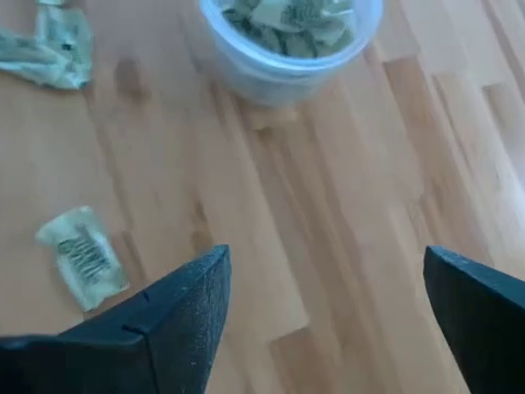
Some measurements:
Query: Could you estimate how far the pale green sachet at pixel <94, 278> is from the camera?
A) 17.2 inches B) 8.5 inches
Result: B
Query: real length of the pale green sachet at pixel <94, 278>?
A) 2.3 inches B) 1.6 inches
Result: A
